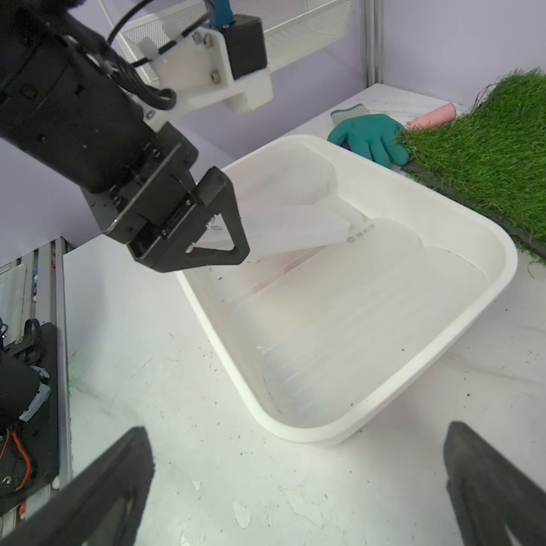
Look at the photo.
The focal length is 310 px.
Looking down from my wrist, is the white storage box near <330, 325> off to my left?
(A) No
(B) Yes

(A) No

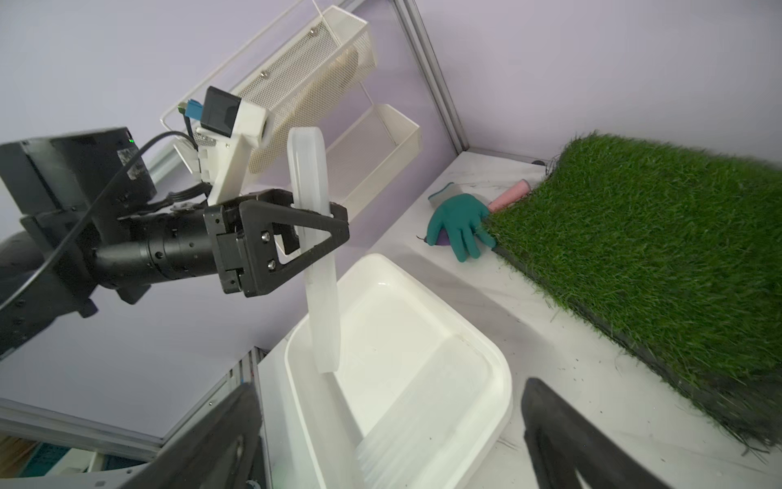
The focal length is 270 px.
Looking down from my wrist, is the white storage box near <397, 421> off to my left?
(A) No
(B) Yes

(A) No

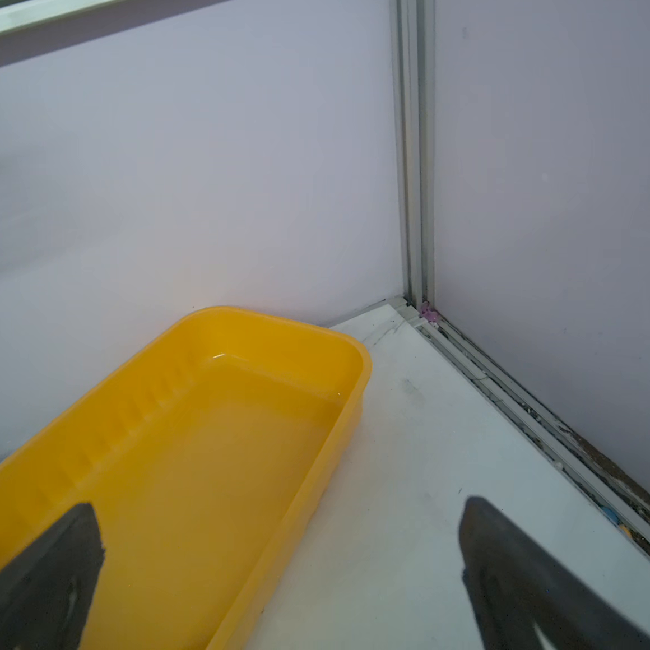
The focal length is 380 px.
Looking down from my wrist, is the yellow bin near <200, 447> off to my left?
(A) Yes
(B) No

(A) Yes

